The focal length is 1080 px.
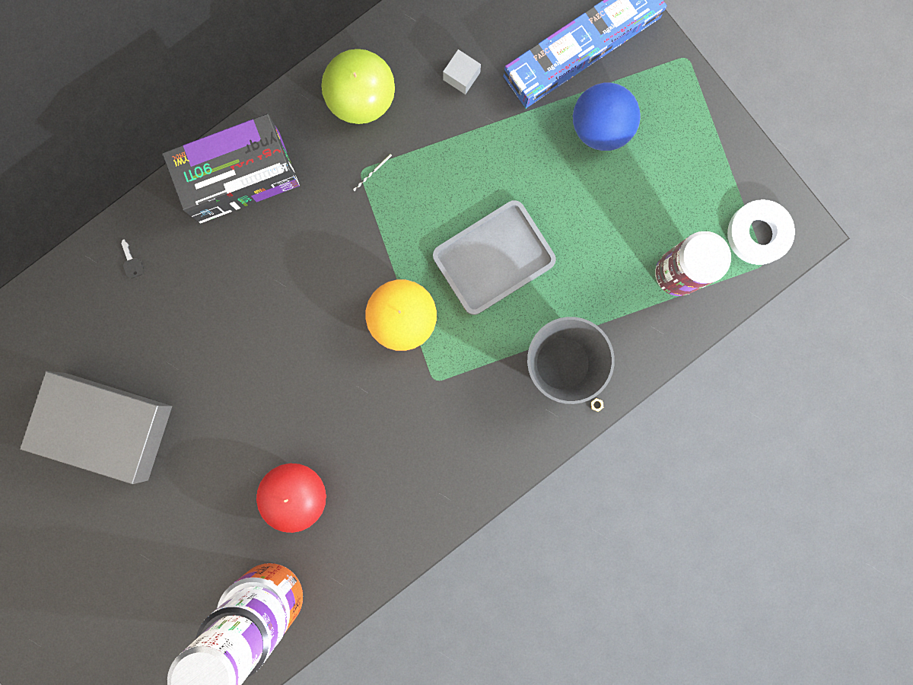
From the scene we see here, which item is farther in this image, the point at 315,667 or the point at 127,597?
the point at 315,667

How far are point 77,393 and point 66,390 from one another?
13 mm

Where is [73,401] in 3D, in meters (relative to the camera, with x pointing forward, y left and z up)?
(1.152, 0.407, -0.063)

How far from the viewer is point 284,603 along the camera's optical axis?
109.4 centimetres

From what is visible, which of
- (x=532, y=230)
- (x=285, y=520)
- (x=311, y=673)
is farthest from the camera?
(x=311, y=673)

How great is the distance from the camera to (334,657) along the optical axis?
6.066 feet

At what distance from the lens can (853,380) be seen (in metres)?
1.886

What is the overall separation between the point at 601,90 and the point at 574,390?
1.072 feet

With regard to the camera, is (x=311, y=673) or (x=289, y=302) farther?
(x=311, y=673)

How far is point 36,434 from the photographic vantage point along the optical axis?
3.771 feet

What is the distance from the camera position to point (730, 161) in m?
1.237

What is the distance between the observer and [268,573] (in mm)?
1134

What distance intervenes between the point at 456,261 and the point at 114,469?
43.3 cm

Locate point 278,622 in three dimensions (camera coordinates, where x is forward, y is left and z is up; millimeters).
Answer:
(1035, 170, -267)

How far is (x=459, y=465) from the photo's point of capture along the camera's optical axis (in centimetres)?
121.3

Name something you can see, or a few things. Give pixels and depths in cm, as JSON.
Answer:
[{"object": "box", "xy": [578, 46], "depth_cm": 120.3}, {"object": "ball", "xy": [606, 116], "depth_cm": 116.4}]

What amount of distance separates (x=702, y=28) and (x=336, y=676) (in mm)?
1298

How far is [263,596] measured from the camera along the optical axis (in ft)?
3.456
